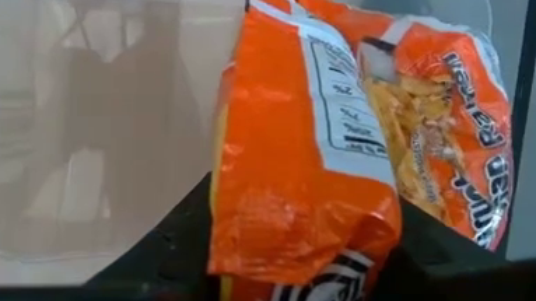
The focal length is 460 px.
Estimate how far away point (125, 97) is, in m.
0.20
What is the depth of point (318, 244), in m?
0.06
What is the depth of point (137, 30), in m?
0.20
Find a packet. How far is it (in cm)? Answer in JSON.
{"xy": [304, 203], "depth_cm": 6.3}
